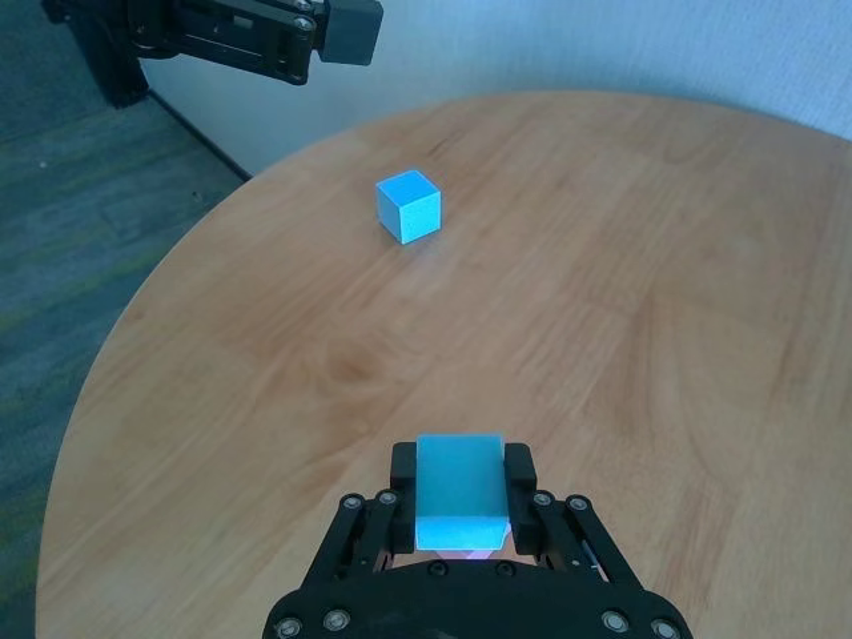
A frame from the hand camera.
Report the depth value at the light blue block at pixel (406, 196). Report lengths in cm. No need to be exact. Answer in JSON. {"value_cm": 33}
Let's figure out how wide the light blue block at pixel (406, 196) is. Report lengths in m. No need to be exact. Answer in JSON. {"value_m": 0.04}
